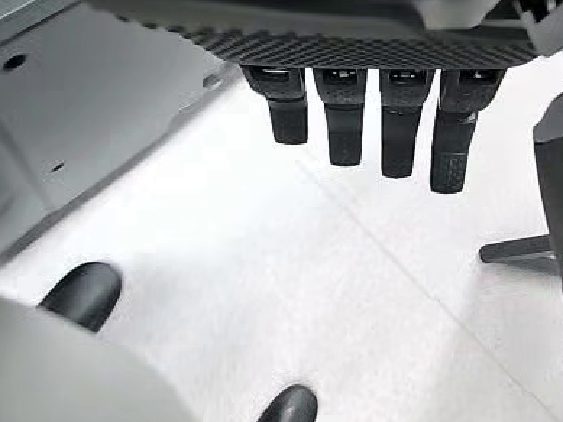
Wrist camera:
Operator: Along the viewing direction, how far away is the point at (405, 320)? [meters]
Robot: 0.663 metres
Operator: From the camera, how far is the point at (539, 304)? [meters]
Robot: 0.741 metres
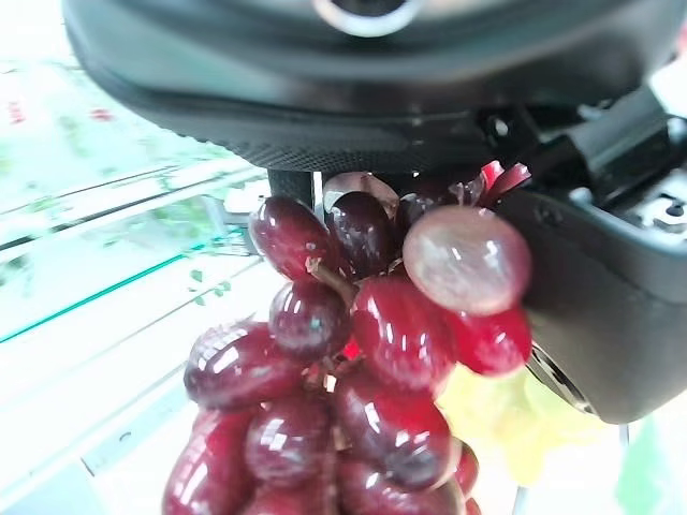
Operator: Along the viewing direction, how far away is the point at (607, 335)? [meters]
Robot: 0.064 metres
Operator: From the camera, how far is the point at (379, 420)? [meters]
Robot: 0.069 metres
